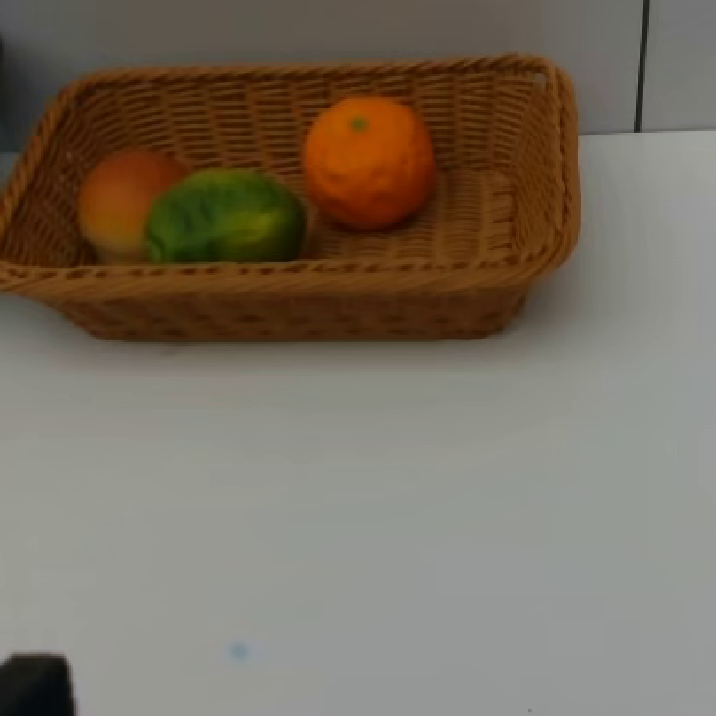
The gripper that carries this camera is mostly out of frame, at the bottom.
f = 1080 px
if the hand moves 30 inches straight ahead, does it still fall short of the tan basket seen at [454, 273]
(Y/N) N.
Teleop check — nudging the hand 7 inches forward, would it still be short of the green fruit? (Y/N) Y.
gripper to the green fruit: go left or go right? left
